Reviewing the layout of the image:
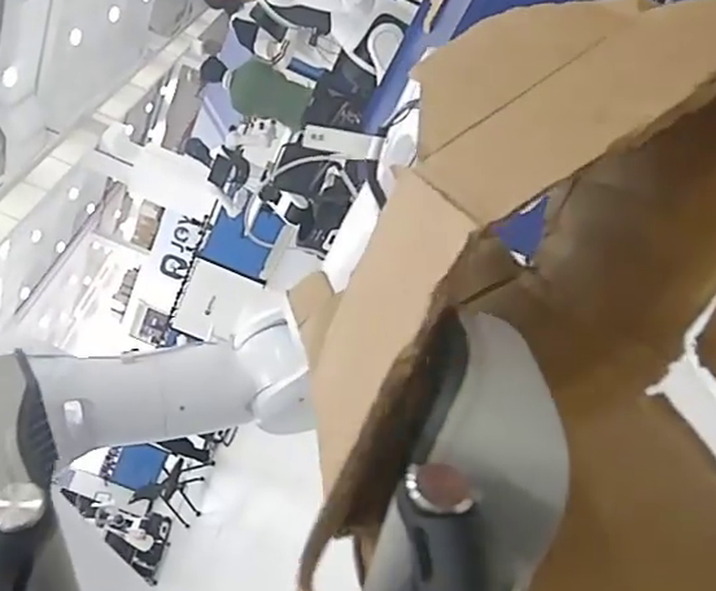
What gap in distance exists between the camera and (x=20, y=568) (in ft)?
0.230

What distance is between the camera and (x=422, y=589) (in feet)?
0.259

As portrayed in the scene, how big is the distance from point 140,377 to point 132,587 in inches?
8.93

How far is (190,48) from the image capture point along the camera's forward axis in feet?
21.226

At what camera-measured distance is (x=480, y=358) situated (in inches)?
4.52

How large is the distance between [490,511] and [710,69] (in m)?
0.082

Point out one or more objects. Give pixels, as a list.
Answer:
- carton (668,236)

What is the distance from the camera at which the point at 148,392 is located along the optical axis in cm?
58.6

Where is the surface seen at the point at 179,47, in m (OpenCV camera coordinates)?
(-1.759, -2.671, 6.577)

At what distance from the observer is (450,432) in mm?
103

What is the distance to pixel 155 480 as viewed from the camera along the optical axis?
4.574 meters

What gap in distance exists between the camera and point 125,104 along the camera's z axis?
20.479 feet

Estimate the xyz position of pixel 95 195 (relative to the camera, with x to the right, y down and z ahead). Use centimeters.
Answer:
(-248.5, -106.0, 598.4)
